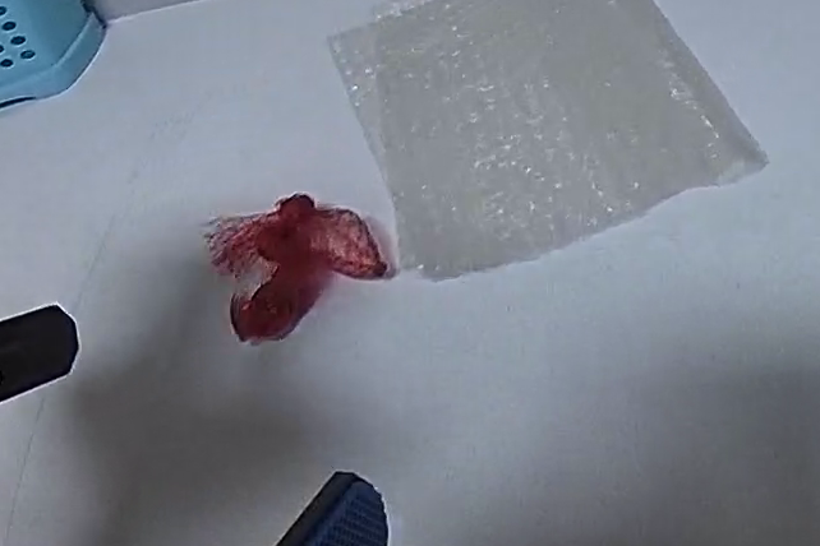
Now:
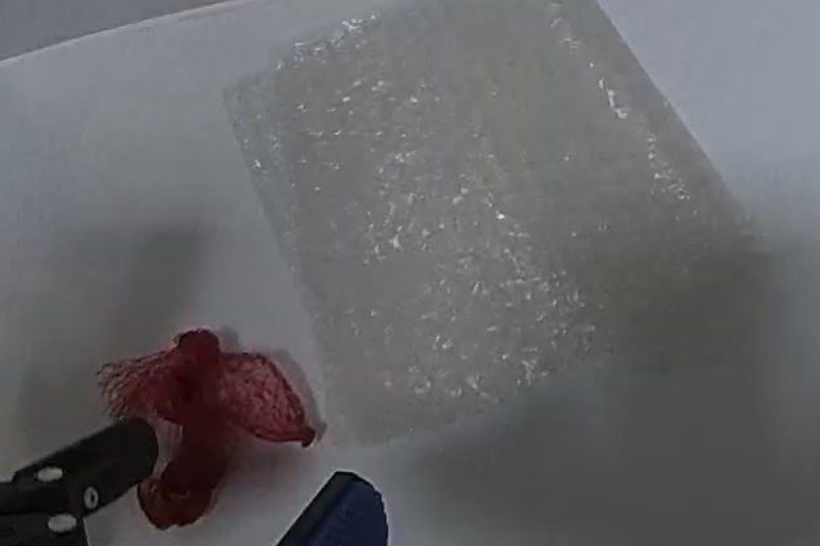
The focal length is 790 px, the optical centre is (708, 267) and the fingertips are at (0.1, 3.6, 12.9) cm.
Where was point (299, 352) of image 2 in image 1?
[381, 216]
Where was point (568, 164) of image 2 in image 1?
[610, 95]
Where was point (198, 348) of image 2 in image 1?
[297, 208]
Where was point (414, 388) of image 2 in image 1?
[475, 242]
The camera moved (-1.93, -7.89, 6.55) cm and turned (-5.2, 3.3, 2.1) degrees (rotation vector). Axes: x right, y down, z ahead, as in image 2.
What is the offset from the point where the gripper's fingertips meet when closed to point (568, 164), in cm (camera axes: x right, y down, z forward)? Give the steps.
Match in image 1: (610, 95)
Lens distortion: small
Corrected for the turn = (610, 95) rotated by (5.2, -3.3, -2.1) degrees = (553, 21)
Parallax in y = 21 - 164 = -143 px
Pixels from centre = 21 - 267 = -246 px
Depth = (focal length × move down - pixels from centre × move ahead) / parallax = (790 × (-7.89) - (-246) × 6.55) / (-143) = (-6233.1 - (-1611.3)) / (-143) = -4621.8 / (-143) = 32.3 cm
Right of the camera = (x - centre x) × depth / focal length = (568 - 708) × 32.3 / 790 = -5.7 cm
Down from the camera = (y - centre y) × depth / focal length = (164 - 267) × 32.3 / 790 = -4.2 cm
Offset = (right, down, depth) - fingertips = (-5.7, -4.2, 32.3) - (0.1, 3.6, 12.9) = (-5.8, -7.8, 19.4) cm
Between the fingers? no
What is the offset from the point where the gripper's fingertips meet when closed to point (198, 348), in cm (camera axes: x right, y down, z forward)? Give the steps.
Match in image 1: (297, 208)
Lens distortion: too large to triangulate
Depth by eye ≈ 24.4 cm
Right of the camera ≈ -18.6 cm
Down from the camera ≈ 3.0 cm
Offset = (right, down, depth) - fingertips = (-18.6, 3.0, 24.4) - (0.1, 3.6, 12.9) = (-18.7, -0.6, 11.5) cm
Between the fingers? no
